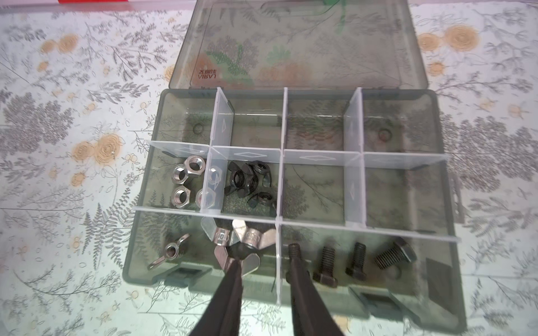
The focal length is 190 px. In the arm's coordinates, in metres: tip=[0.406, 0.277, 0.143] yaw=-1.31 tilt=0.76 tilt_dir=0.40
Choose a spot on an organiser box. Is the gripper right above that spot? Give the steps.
Organiser box: pixel (320, 186)
Going straight down, the gripper lands at: (274, 251)
Gap right in the picture ≈ 0.052 m
Gap up in the picture ≈ 0.060 m
Picture right, in the arm's axes = (cos(yaw), sin(yaw)) = (cos(-1.31), sin(-1.31)) = (0.258, -0.966)
Picture up, in the arm's axes = (-sin(yaw), cos(yaw)) = (0.966, 0.258)
Move = gap right · picture right + gap up · picture up = 0.052 · (0.258, -0.966) + 0.060 · (0.966, 0.258) = (0.071, -0.035) m
Target = tip + move = (0.406, 0.277) + (0.071, -0.035) = (0.477, 0.242) m
Distance to move = √(0.071² + (-0.035)²) = 0.079 m
Lined up (within 0.02 m)? 0.079 ≥ 0.02, so no
